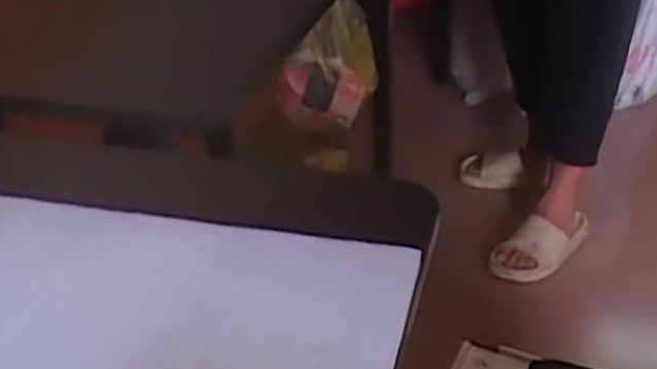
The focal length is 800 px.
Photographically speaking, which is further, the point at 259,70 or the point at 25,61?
the point at 259,70

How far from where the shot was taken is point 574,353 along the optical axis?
2.007m

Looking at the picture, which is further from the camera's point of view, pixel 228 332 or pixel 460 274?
pixel 460 274

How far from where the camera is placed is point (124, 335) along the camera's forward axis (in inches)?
15.74

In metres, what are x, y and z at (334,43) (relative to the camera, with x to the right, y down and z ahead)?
(0.010, -0.222, 1.253)

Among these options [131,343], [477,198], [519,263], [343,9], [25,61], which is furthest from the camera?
[477,198]

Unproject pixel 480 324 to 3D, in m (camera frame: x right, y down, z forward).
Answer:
(0.319, 0.295, 1.668)

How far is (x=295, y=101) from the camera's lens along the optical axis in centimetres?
129.8

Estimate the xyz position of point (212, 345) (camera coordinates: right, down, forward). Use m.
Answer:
(-0.057, 0.080, 0.393)

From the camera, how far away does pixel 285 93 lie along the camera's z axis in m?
1.288

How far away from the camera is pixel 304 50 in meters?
1.262

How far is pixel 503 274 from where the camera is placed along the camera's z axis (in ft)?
5.167

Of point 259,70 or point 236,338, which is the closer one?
point 236,338

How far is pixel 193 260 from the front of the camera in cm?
44.7

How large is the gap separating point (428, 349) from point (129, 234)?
38.6 centimetres

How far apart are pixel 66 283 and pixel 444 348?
44.1cm

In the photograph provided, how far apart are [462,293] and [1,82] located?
42.95 inches

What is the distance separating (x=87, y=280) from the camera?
1.448 ft

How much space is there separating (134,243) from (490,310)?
1302 millimetres

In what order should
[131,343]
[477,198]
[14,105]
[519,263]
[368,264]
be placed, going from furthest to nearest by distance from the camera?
[477,198], [519,263], [14,105], [368,264], [131,343]

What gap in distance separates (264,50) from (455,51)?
2.464 feet

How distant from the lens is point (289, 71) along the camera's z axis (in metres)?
1.259

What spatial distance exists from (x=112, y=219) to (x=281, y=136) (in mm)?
886
